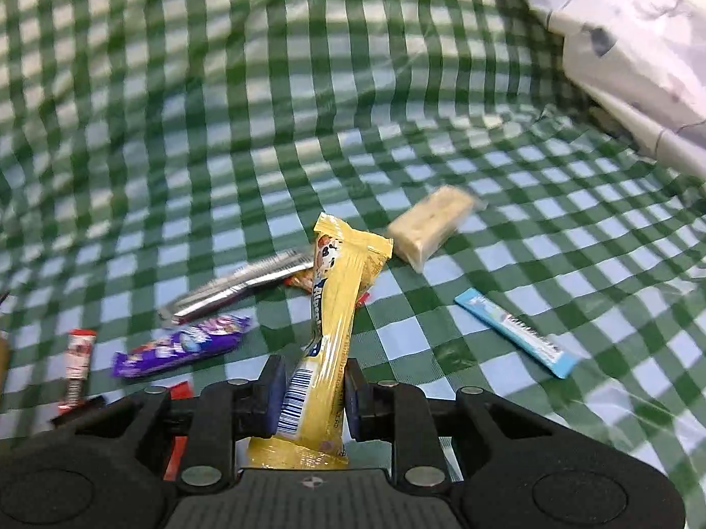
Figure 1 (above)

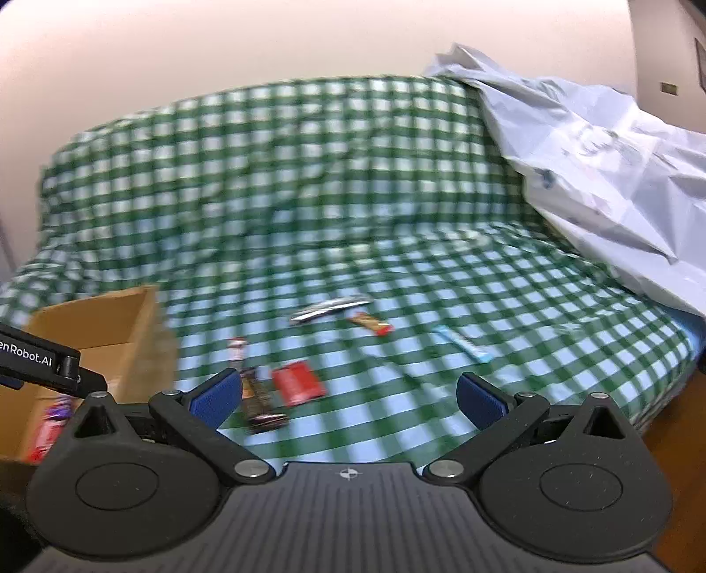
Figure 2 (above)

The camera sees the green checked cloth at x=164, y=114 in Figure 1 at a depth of 457 millimetres.
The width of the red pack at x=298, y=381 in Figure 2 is 57 millimetres.
